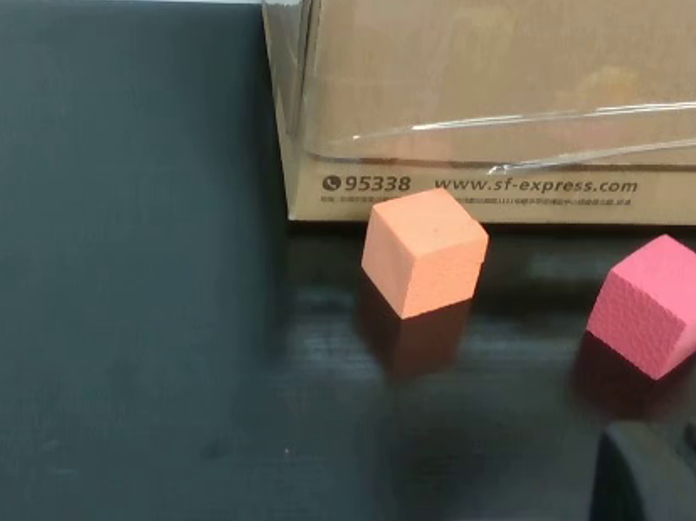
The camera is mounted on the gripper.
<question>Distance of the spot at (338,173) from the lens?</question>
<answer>It's 43.8 centimetres away.</answer>
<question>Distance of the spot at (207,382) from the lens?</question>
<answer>It's 38.4 centimetres away.</answer>
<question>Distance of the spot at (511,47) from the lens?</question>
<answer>It's 39.9 centimetres away.</answer>
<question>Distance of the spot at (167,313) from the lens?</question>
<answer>It's 40.8 centimetres away.</answer>
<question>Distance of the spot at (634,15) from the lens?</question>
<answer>It's 39.5 centimetres away.</answer>
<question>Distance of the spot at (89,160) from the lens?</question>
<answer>It's 47.8 centimetres away.</answer>
